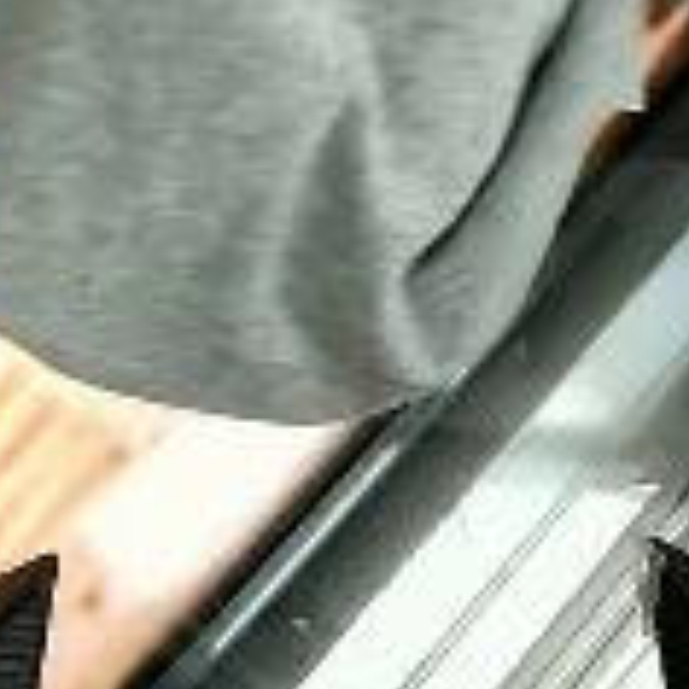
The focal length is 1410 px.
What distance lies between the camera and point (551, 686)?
1.550 feet

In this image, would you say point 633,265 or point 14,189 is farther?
point 633,265

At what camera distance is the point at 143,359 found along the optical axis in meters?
0.34

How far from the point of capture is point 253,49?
0.32 m

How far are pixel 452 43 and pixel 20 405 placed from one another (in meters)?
0.14

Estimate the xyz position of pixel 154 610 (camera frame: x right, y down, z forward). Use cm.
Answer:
(-5.1, 7.1, 37.4)

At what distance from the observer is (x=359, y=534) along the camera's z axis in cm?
41.2

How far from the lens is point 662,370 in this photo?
1.530 ft

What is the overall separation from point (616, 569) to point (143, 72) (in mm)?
265

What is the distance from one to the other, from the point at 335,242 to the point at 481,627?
0.482 ft

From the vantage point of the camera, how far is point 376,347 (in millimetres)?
402

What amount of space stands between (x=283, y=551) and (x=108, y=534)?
0.07m

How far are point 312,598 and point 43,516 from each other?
98 millimetres

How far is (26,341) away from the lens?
316 mm

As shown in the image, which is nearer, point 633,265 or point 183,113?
point 183,113

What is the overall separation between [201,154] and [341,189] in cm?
4.5

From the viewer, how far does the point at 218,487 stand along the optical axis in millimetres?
376

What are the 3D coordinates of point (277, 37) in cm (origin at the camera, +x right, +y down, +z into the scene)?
(-1.5, -7.1, 32.5)

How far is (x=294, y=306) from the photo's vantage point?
0.37 m

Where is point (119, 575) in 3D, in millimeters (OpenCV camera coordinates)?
(-58, 60, 360)

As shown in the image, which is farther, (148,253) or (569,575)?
(569,575)
